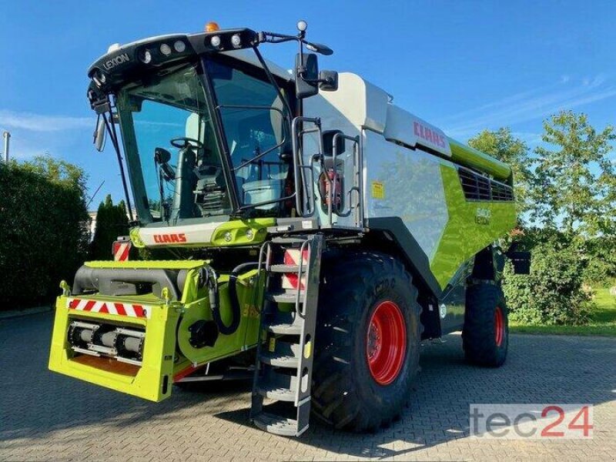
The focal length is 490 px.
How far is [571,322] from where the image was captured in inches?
505

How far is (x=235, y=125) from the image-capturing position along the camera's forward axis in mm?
4129

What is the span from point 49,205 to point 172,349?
10.4m

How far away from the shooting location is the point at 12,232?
11.1m

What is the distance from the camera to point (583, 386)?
5.78 metres

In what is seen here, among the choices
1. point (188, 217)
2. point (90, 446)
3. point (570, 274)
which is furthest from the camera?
point (570, 274)

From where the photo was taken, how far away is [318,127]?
3.93 metres

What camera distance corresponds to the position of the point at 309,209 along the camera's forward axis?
4.03m

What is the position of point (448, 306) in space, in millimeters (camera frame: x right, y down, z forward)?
(1691, 912, 5883)

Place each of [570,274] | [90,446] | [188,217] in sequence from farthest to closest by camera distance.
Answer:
[570,274] > [188,217] > [90,446]

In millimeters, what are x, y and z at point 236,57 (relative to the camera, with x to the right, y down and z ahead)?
(-587, -1432, 4031)

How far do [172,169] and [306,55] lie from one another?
1672 millimetres

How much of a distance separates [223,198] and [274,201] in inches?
17.2

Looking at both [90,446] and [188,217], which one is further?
[188,217]

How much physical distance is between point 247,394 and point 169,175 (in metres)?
2.45

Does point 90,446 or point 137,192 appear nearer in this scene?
point 90,446

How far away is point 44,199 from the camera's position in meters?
11.9

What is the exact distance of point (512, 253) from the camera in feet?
29.4

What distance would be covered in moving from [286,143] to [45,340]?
22.6 feet

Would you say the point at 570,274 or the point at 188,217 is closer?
the point at 188,217

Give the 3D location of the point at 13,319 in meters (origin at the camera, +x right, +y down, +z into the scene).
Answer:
(-6.85, 2.05, 11.38)

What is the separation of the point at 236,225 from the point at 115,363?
4.70 feet

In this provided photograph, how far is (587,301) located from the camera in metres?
13.1
